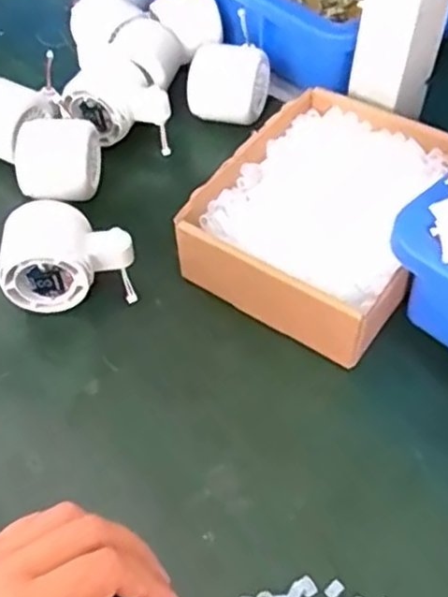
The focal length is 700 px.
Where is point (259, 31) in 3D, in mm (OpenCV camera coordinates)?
(28, -216, 569)

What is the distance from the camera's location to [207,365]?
43.3 cm

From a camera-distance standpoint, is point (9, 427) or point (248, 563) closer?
point (248, 563)

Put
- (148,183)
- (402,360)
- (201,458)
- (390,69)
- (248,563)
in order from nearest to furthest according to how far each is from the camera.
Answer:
(248,563)
(201,458)
(402,360)
(390,69)
(148,183)

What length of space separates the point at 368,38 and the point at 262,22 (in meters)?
0.116

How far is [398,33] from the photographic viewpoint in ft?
1.508

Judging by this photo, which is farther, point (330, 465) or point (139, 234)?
point (139, 234)

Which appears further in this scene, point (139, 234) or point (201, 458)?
point (139, 234)

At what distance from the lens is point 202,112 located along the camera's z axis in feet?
1.811

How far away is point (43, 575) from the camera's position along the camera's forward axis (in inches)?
11.47

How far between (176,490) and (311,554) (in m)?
0.076

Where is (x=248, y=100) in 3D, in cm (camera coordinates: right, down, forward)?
(1.8, -15.4, 54.5)

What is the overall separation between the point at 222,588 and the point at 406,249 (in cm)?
19.7

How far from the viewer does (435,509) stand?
0.378 metres

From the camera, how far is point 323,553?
0.362 meters

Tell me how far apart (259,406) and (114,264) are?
12.8 centimetres

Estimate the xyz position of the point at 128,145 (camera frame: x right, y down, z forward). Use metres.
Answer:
(-0.078, -0.124, 0.556)

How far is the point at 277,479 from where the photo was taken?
391 millimetres

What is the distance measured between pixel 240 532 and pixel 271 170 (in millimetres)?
242

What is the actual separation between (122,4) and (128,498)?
1.366 feet

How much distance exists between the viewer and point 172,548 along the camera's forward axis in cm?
36.0

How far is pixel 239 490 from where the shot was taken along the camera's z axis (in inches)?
15.14

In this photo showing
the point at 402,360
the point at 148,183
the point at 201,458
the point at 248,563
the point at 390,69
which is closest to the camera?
the point at 248,563
